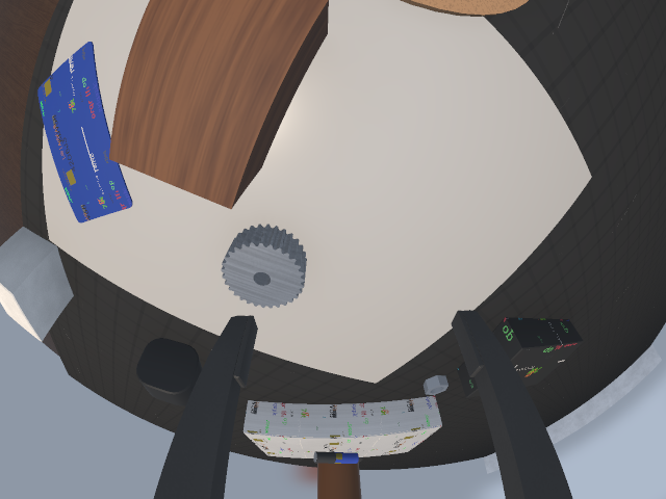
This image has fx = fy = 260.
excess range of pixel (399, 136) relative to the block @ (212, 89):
4.1 cm
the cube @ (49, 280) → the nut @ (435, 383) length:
31.2 cm
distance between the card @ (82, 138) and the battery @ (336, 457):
34.4 cm
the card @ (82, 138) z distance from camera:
7.3 cm
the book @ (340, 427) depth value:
19.7 cm
